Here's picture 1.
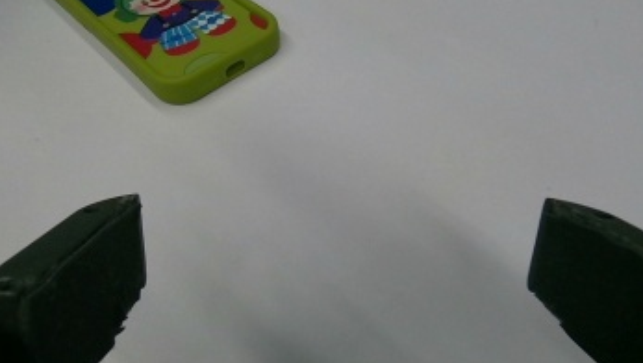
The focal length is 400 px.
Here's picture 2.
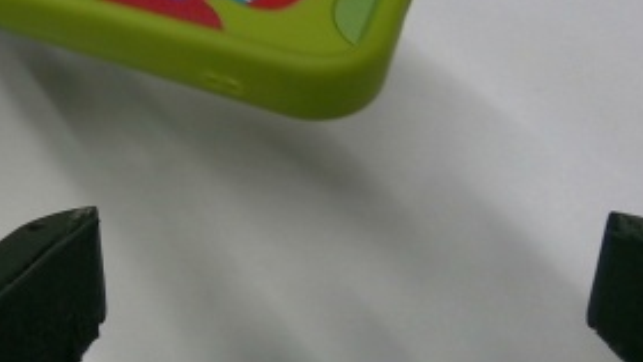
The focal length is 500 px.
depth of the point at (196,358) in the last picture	13 centimetres
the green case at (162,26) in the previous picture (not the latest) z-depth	21 centimetres
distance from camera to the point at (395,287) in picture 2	15 centimetres
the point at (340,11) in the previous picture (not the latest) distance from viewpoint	24 centimetres
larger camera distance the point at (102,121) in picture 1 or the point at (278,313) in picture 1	the point at (102,121) in picture 1
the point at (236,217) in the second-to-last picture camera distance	16 centimetres
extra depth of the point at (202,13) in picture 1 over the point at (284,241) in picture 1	6 centimetres
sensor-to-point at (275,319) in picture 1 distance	14 centimetres
